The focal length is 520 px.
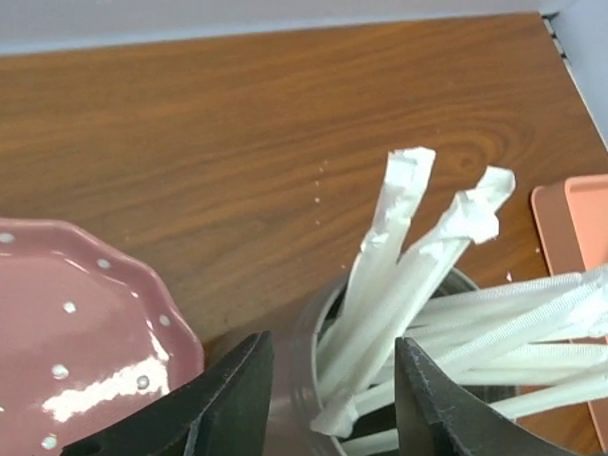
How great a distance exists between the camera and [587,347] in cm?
20.4

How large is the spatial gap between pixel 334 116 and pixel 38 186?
0.224m

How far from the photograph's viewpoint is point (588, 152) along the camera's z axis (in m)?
0.592

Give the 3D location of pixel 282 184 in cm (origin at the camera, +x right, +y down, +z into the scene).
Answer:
(-1.5, -3.2, 39.2)

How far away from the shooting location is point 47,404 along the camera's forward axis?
27.5cm

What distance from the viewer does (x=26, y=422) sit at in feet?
0.882

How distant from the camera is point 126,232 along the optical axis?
0.332 m

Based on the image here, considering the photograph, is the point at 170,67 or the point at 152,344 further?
the point at 170,67

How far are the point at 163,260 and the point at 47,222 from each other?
0.226 ft

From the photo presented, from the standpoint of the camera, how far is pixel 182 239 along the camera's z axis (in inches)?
13.61

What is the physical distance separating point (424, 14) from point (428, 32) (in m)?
0.019

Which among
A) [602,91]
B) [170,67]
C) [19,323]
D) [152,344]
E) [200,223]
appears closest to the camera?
[19,323]

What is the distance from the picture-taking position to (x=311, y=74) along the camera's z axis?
0.439 m

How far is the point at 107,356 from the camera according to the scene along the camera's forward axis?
294 millimetres

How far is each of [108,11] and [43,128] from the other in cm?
8.5

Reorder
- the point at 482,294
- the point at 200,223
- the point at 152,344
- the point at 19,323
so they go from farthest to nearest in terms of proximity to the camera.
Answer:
the point at 200,223
the point at 152,344
the point at 19,323
the point at 482,294

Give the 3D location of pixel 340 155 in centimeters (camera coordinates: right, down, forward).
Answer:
(3.0, -5.8, 42.5)

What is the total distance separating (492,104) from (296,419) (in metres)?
0.444

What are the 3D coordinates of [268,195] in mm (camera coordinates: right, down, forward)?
(-25, -23, 384)

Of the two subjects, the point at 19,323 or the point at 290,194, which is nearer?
the point at 19,323

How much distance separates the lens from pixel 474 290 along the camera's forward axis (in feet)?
0.763

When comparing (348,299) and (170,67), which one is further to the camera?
(170,67)

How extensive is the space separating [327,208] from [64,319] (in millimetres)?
195
